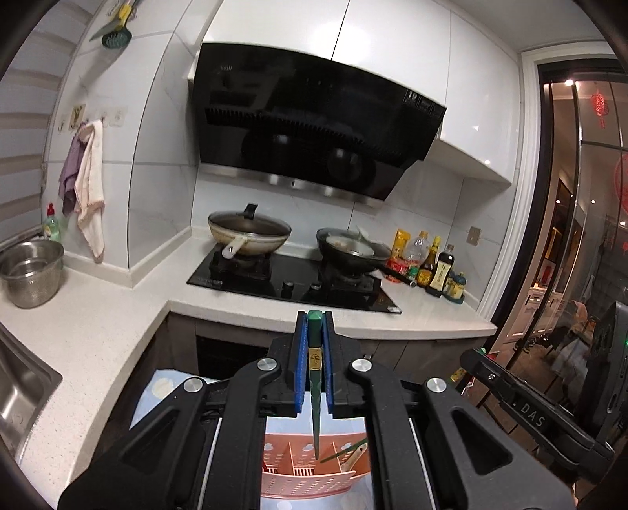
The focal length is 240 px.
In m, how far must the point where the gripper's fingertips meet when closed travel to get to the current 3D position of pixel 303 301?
0.658

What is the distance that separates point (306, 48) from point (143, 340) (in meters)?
0.956

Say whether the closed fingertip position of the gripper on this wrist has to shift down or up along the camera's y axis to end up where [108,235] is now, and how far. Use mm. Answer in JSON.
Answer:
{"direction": "up", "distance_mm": 91}

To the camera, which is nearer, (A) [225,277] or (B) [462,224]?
(A) [225,277]

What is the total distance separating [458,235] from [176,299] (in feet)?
4.642

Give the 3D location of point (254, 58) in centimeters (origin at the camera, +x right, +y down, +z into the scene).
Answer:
(-19.0, -62.5, 56.2)

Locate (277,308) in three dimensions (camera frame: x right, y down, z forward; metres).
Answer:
(-0.110, 0.159, 0.704)

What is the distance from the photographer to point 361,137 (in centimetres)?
77.1

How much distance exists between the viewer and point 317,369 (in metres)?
0.113

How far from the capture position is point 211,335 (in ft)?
2.137

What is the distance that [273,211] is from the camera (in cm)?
114.2

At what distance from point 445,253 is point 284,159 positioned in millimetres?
863

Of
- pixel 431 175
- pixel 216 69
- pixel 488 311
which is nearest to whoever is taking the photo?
pixel 216 69

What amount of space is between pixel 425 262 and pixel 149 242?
4.022ft

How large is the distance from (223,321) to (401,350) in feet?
2.009

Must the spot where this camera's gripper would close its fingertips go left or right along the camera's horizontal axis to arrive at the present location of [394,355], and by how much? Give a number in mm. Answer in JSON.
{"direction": "right", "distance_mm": 289}

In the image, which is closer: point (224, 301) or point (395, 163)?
point (224, 301)

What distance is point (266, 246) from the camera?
2.675 ft

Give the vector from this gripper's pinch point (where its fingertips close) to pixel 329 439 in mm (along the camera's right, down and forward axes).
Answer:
(20, 219, 131)

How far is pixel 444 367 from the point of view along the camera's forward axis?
0.881 metres

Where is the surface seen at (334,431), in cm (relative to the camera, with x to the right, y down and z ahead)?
(4.1, 35.9, 39.3)

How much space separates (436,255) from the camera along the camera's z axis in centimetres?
121.5

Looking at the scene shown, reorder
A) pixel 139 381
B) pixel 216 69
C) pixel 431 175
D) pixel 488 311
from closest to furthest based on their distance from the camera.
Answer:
pixel 139 381 → pixel 216 69 → pixel 488 311 → pixel 431 175

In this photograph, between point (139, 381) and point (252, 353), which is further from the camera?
point (252, 353)

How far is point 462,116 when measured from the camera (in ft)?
2.347

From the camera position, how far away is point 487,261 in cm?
98.9

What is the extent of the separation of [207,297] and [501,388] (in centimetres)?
70.2
